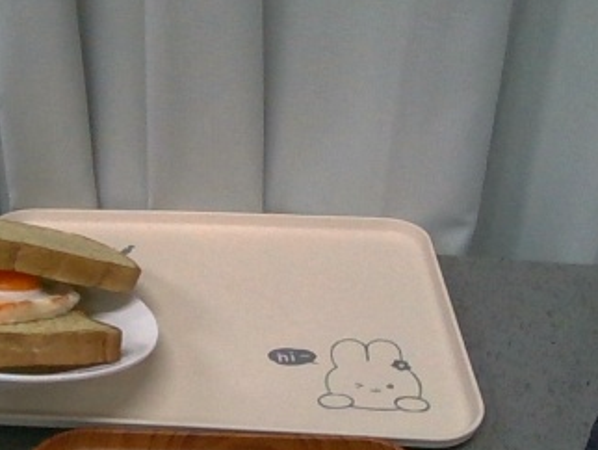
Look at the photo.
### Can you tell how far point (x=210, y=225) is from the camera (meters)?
0.645

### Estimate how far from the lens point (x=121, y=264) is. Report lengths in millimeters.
490

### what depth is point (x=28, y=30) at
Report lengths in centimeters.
55.2

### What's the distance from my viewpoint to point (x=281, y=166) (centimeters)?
63.6

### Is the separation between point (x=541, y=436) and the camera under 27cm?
Nope

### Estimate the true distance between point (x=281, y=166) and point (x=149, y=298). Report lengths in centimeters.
16.6

